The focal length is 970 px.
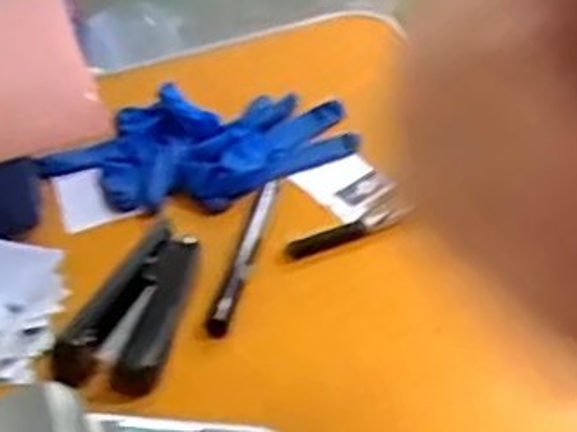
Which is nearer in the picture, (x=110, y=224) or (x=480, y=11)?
(x=480, y=11)

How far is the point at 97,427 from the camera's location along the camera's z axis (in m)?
0.420

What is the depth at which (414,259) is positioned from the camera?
2.030 feet

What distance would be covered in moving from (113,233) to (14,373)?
5.58 inches

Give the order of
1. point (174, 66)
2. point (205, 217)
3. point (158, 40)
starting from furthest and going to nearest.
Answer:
point (158, 40), point (174, 66), point (205, 217)

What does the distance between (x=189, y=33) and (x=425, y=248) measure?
4.905ft

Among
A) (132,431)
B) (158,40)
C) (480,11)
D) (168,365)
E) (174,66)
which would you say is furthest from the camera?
(158,40)

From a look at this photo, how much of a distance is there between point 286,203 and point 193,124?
126 mm

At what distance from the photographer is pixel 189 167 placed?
2.340 feet

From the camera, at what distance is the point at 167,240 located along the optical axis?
24.72 inches

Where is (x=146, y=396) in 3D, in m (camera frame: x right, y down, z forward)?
(-0.081, 0.103, 0.552)

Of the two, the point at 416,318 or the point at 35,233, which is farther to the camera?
the point at 35,233

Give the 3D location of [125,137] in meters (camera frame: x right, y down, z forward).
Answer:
(-0.125, -0.060, 0.750)

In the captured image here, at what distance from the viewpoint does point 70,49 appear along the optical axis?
2.874 feet

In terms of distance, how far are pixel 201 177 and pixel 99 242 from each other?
8.6 centimetres

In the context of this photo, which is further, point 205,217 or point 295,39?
point 295,39

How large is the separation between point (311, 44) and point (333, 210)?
1.026 feet

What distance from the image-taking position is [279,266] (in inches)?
24.98

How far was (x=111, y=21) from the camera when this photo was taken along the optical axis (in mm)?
1838

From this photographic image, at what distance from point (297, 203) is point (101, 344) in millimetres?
172

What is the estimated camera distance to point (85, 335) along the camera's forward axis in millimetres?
565

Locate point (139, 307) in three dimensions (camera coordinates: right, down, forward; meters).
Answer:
(-0.090, 0.056, 0.589)

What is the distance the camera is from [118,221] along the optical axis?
0.695 meters
